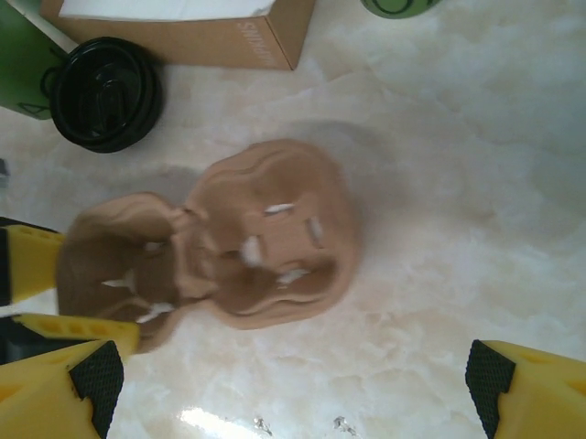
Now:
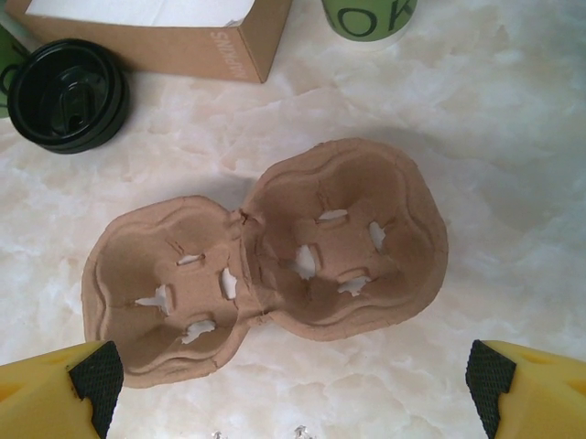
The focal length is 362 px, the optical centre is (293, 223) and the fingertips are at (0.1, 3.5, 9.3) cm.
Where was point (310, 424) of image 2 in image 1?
[349, 416]
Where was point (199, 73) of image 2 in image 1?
[229, 64]
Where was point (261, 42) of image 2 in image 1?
[289, 28]
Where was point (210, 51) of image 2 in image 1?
[238, 42]
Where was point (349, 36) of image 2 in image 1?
[383, 14]
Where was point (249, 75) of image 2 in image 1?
[279, 63]
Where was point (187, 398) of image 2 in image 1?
[231, 386]
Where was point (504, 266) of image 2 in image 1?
[554, 261]
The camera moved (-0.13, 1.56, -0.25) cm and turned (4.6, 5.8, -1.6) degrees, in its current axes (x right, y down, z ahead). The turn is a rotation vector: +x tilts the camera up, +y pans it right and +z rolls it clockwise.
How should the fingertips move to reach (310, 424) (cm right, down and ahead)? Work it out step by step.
Same point in image 1: (349, 416)
Lens distortion: small
With the camera's turn undone = (349, 416) rotated by (-4.6, -5.8, 1.6) degrees = (308, 454)
Shift in y = 454 − 424 = 30 px
Pixels from centre = 454 − 223 = 231 px
Depth = (focal length × move down − pixels from centre × move ahead) / shift = (362 × 1.56 − 231 × (-0.25)) / 30 = (564.72 − (-57.75)) / 30 = 622.47 / 30 = 20.7 cm
Right of the camera ≈ 1.0 cm
Down from the camera ≈ 11.6 cm
From the fingertips = (right, down, depth) − fingertips = (1.0, 11.6, 20.7) − (0.1, 3.5, 9.3) = (0.9, 8.1, 11.4) cm
If I closed now, would that point be between the fingertips? no
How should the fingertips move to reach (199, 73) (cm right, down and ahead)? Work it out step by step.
Same point in image 1: (229, 64)
Lens distortion: small
With the camera's turn undone = (229, 64) rotated by (-4.6, -5.8, 1.6) degrees = (197, 92)
Shift in y = 92 − 73 = 19 px
Pixels from centre = 92 − 223 = -131 px
Depth = (focal length × move down − pixels from centre × move ahead) / shift = (362 × 1.56 − (-131) × (-0.25)) / 19 = (564.72 − 32.75) / 19 = 531.97 / 19 = 28.0 cm
Right of the camera = (x − centre x) × depth / focal length = (199 − 293) × 28.0 / 362 = -7.3 cm
Down from the camera = (y − centre y) × depth / focal length = (73 − 223) × 28.0 / 362 = -11.6 cm
From the fingertips = (right, down, depth) − fingertips = (-7.3, -11.6, 28.0) − (0.1, 3.5, 9.3) = (-7.4, -15.1, 18.7) cm
If I closed now, would that point be between the fingertips? no
